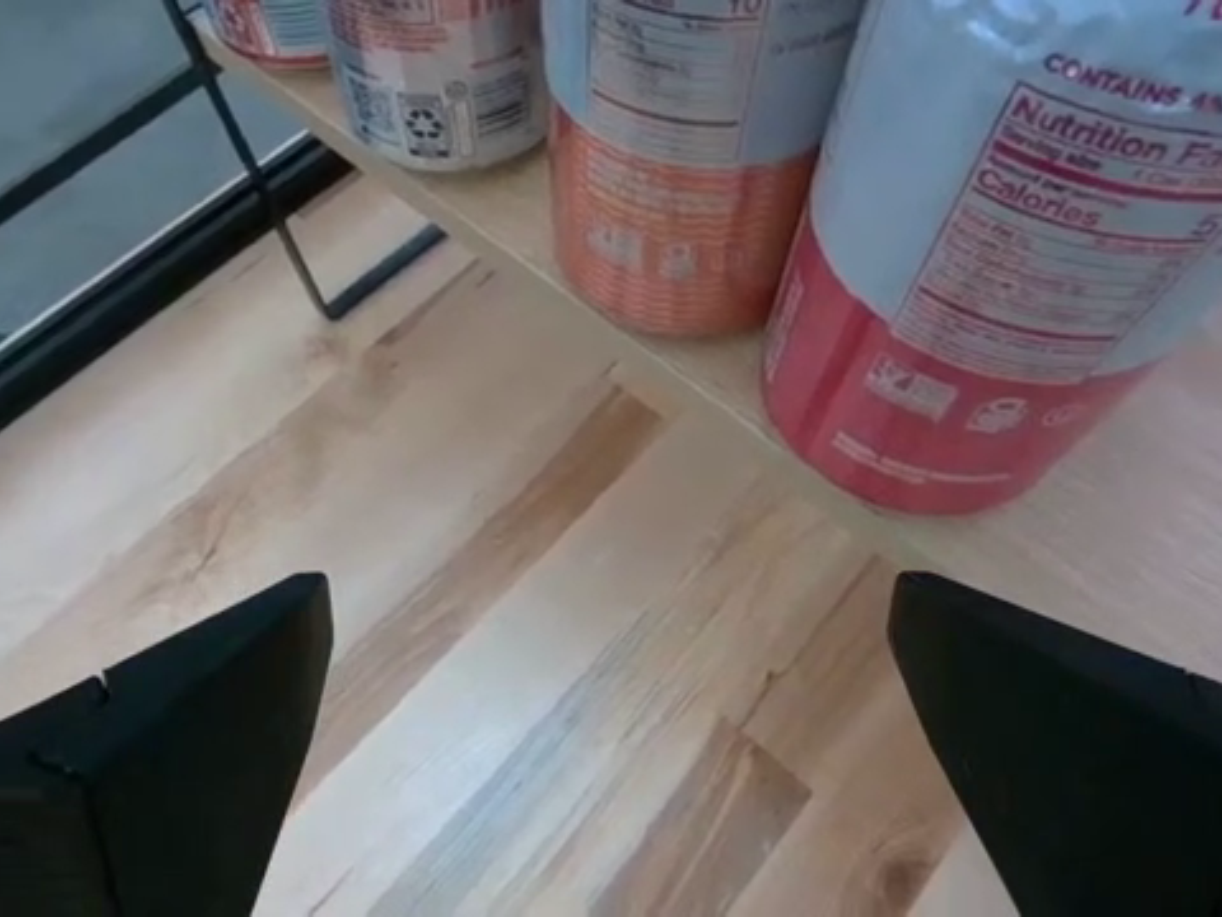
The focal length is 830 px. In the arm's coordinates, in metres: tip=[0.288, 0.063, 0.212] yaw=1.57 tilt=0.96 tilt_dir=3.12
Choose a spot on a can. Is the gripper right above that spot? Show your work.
Can: pixel (1085, 143)
Where the gripper would land: (553, 874)
Gap right in the picture ≈ 0.060 m
Gap up in the picture ≈ 0.046 m
Picture right, in the arm's axes = (cos(yaw), sin(yaw)) = (cos(1.57), sin(1.57)) = (0.001, 1.000)
Picture up, in the arm's axes = (-sin(yaw), cos(yaw)) = (-1.000, 0.001)
Move = gap right × picture right + gap up × picture up = 0.060 × (0.001, 1.000) + 0.046 × (-1.000, 0.001) = (-0.046, 0.060) m
New position = tip + move = (0.288, 0.063) + (-0.046, 0.060) = (0.242, 0.123) m
Distance to move = √((-0.046)² + 0.060²) = 0.076 m
Lined up (within 0.02 m)? 0.076 ≥ 0.02, so no
